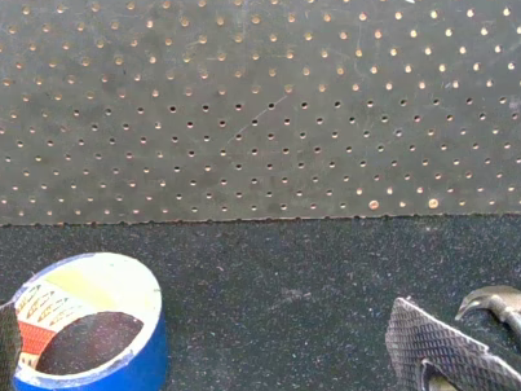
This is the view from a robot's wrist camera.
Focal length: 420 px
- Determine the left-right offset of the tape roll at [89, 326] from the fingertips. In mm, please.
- Left 79 mm
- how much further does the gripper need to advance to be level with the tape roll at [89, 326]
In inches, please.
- 4.9 in
